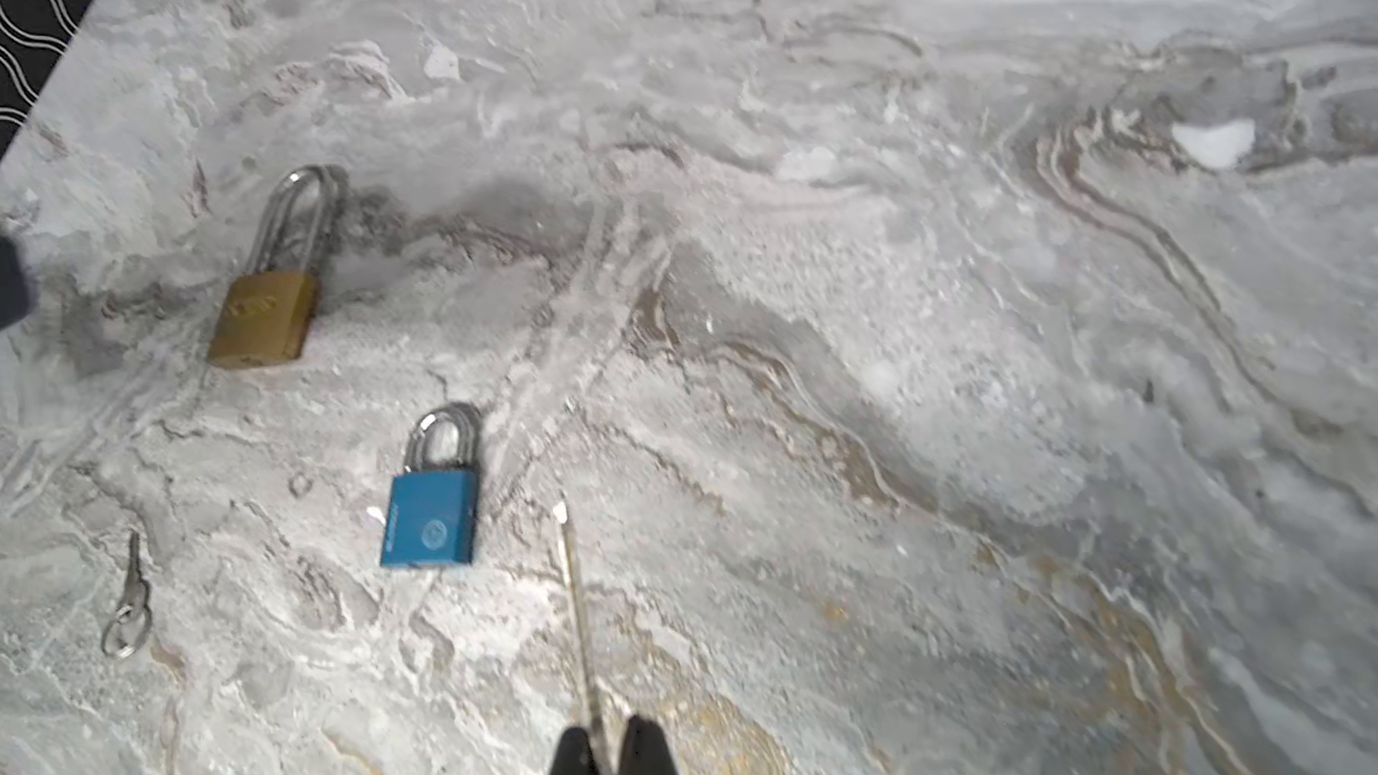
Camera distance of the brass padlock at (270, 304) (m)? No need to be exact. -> approximately 0.36 m
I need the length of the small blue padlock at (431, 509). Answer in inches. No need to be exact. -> approximately 3 in
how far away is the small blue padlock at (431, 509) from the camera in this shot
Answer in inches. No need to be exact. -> approximately 11 in
